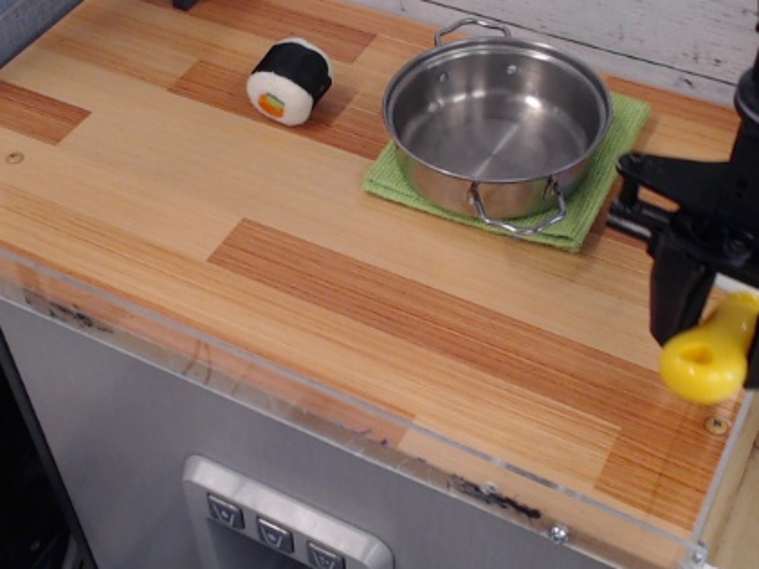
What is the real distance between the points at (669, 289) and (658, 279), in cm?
0.5
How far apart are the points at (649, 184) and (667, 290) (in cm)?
3.9
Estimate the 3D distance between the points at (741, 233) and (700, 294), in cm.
5.3
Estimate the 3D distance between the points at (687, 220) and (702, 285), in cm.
3.5
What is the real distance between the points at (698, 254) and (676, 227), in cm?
1.2
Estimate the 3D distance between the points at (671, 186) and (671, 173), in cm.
0.7
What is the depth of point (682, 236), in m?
0.366
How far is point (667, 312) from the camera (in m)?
0.384
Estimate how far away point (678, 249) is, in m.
0.364
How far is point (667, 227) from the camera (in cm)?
36.9
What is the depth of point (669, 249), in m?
0.366
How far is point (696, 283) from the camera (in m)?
0.379
